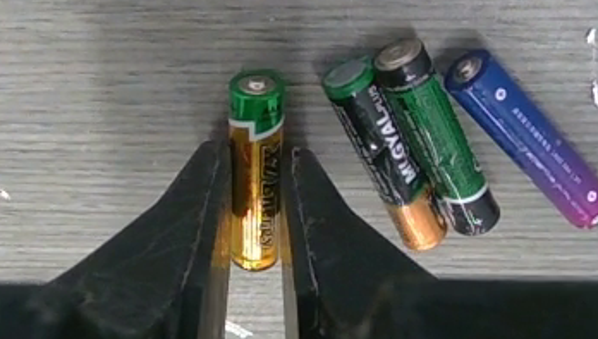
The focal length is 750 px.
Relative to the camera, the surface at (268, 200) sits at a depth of 14.4 cm.
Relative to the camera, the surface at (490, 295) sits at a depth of 3.6 cm.
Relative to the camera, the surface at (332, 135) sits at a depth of 14.9 cm.
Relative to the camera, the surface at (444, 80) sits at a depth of 13.9 cm.
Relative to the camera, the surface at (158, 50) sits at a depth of 13.7 cm.
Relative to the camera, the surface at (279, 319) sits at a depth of 17.9 cm.
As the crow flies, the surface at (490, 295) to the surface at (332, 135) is 11.4 cm.
